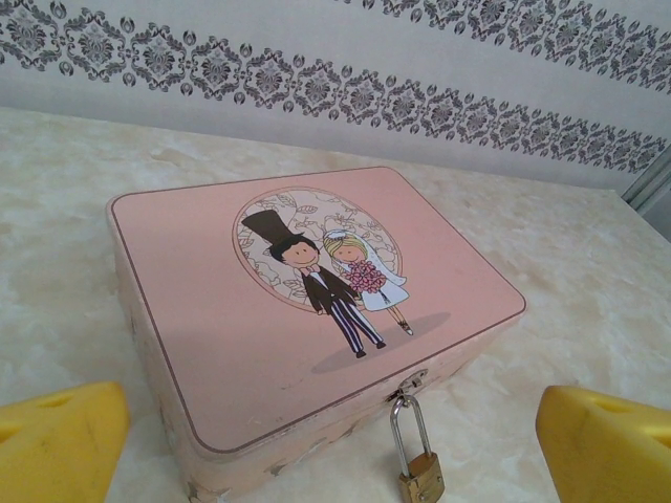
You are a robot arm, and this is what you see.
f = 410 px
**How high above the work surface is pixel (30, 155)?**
About 0 millimeters

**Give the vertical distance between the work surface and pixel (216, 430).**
About 86 millimeters

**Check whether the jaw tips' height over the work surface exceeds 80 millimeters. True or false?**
True

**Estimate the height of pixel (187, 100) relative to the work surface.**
About 29 millimeters

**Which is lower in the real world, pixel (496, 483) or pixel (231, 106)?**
Pixel (496, 483)

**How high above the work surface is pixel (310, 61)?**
About 100 millimeters

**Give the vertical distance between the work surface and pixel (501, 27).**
About 187 millimeters

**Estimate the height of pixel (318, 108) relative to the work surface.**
About 46 millimeters

